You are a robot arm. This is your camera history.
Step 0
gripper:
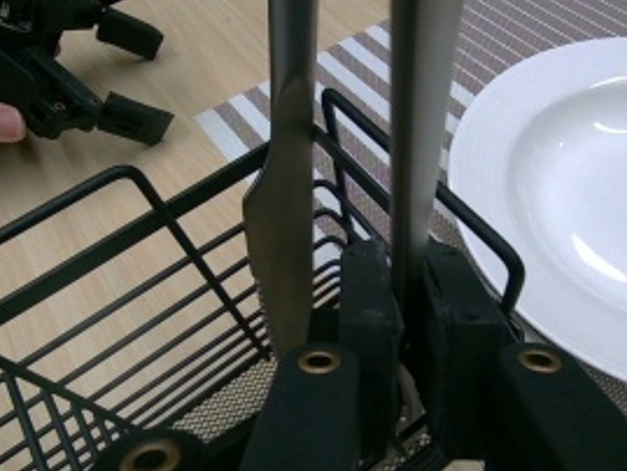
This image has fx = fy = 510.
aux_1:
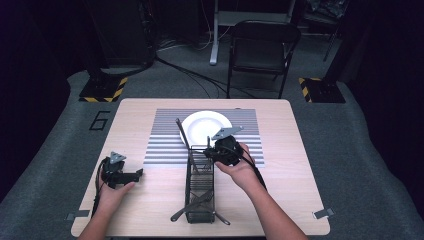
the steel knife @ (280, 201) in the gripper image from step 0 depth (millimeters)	126
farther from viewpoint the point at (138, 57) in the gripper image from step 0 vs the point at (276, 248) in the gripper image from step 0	point at (138, 57) in the gripper image from step 0
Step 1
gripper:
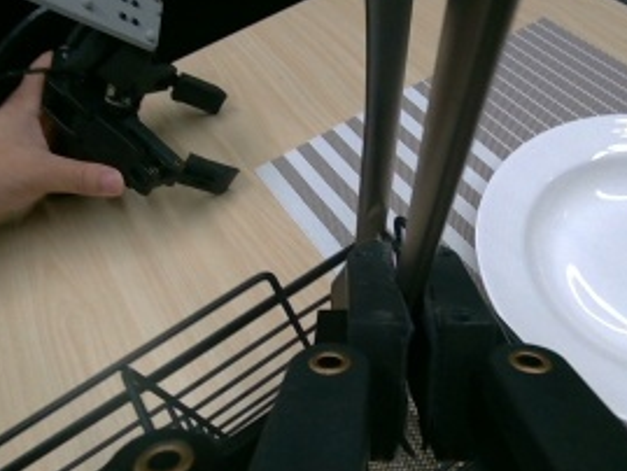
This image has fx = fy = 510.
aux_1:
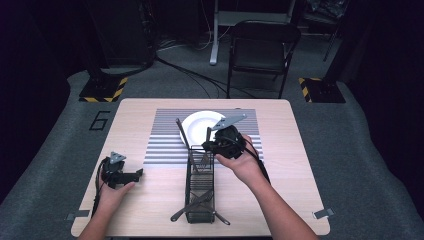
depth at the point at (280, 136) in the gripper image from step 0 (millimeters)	110
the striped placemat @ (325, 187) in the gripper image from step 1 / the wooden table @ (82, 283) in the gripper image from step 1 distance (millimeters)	180
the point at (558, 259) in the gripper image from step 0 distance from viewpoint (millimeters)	232
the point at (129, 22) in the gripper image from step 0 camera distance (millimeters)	361
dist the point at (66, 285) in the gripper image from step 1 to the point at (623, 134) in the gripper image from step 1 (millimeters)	386
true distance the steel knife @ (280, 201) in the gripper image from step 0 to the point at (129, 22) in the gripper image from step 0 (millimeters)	297
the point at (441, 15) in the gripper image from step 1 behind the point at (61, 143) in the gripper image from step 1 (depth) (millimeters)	107
